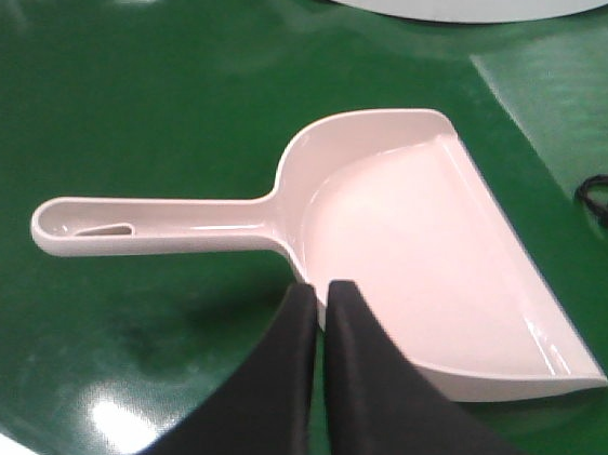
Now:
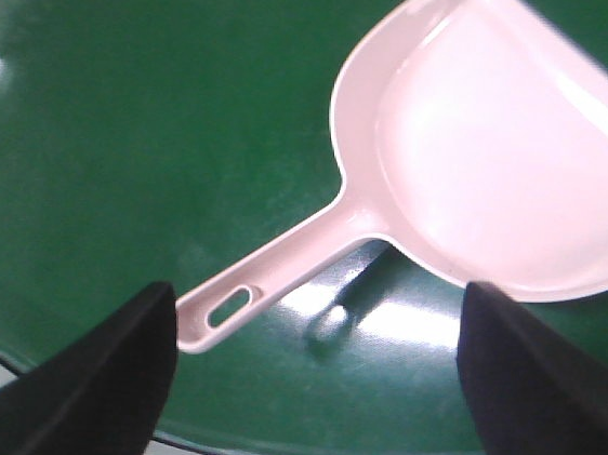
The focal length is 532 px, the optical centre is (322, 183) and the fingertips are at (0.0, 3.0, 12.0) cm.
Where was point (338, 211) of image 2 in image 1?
[249, 213]
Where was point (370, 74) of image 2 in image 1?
[333, 146]
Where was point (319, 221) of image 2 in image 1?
[230, 210]
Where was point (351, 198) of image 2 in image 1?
[271, 208]
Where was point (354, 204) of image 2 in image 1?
[267, 216]
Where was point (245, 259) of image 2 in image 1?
[147, 202]
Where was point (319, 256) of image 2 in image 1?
[214, 232]
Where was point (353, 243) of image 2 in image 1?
[252, 237]
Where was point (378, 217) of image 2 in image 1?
[283, 237]
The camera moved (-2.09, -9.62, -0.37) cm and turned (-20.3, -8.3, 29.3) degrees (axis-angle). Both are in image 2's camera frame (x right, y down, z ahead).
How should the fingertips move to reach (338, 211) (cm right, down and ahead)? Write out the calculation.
Match in image 1: (249, 213)
Lens distortion: small
Corrected for the turn = (249, 213) rotated by (20.3, 8.3, -29.3) degrees = (299, 42)
Shift in y = 42 - 211 = -169 px
Pixels from centre = 42 - 183 = -141 px
Depth = (focal length · move down - pixels from centre · move ahead) / shift = (532 · (-9.62) - (-141) · (-0.37)) / (-169) = (-5117.84 - 52.17) / (-169) = -5170.01 / (-169) = 30.6 cm
Right of the camera = (x - centre x) · depth / focal length = (338 - 322) · 30.6 / 532 = 0.9 cm
Down from the camera = (y - centre y) · depth / focal length = (211 - 183) · 30.6 / 532 = 1.6 cm
From the fingertips = (right, down, depth) - fingertips = (0.9, 1.6, 30.6) - (0.0, 3.0, 12.0) = (0.9, -1.4, 18.6) cm
Is that point where the fingertips would close? no
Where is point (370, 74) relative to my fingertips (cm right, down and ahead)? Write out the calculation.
Match in image 1: (333, 146)
Lens distortion: small
Corrected for the turn = (333, 146) rotated by (20.3, 8.3, -29.3) degrees = (340, -71)
Shift in y = -71 - 74 = -145 px
Pixels from centre = -71 - 183 = -254 px
Depth = (focal length · move down - pixels from centre · move ahead) / shift = (532 · (-9.62) - (-254) · (-0.37)) / (-145) = (-5117.84 - 93.98) / (-145) = -5211.82 / (-145) = 35.9 cm
Right of the camera = (x - centre x) · depth / focal length = (370 - 322) · 35.9 / 532 = 3.2 cm
Down from the camera = (y - centre y) · depth / focal length = (74 - 183) · 35.9 / 532 = -7.4 cm
From the fingertips = (right, down, depth) - fingertips = (3.2, -7.4, 35.9) - (0.0, 3.0, 12.0) = (3.2, -10.4, 23.9) cm
Is that point where the fingertips would close? no
